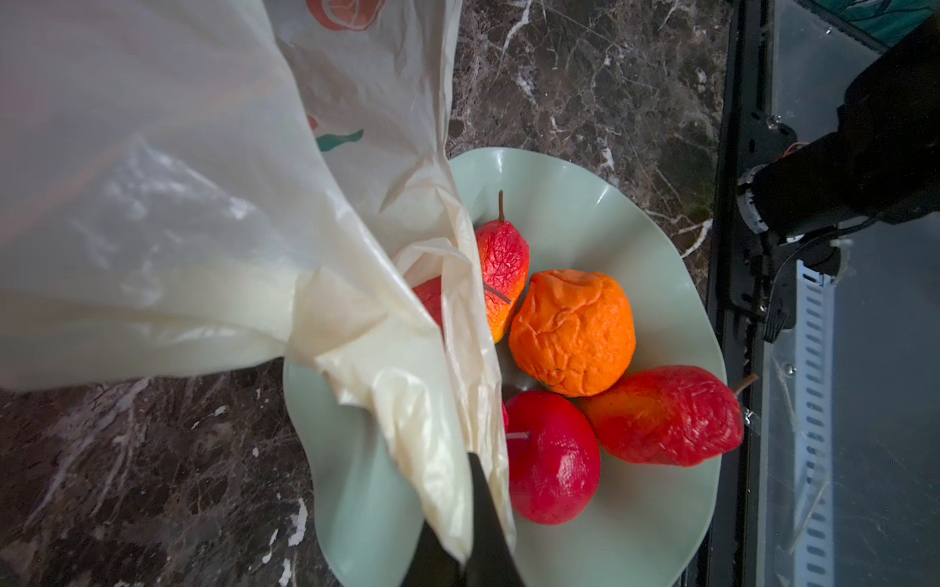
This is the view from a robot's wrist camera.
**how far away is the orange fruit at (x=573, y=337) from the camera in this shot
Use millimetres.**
167

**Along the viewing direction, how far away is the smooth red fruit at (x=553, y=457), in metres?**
0.158

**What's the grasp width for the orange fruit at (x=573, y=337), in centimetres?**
6.3

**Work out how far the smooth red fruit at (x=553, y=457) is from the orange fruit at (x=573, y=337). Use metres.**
0.055

